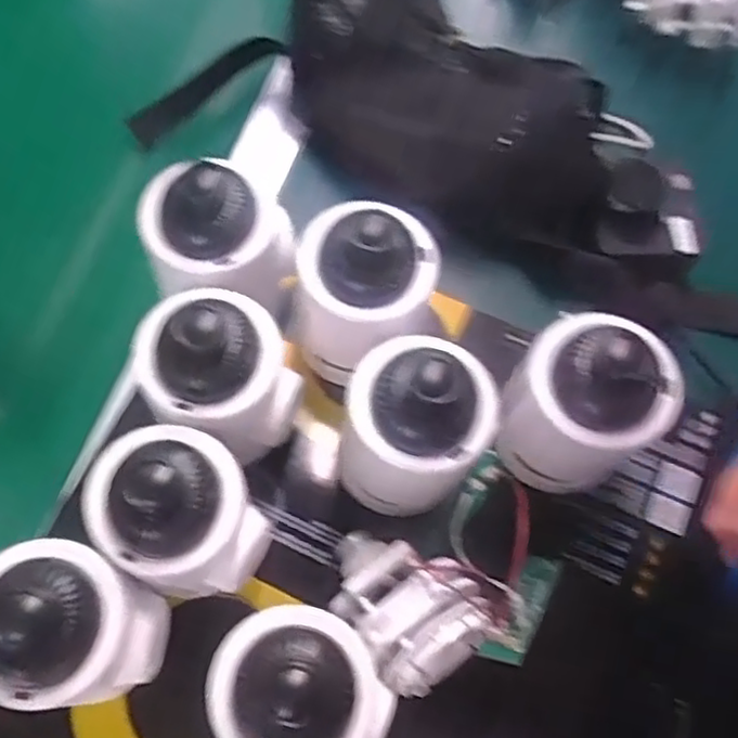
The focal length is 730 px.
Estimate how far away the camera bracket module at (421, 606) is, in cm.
40.5
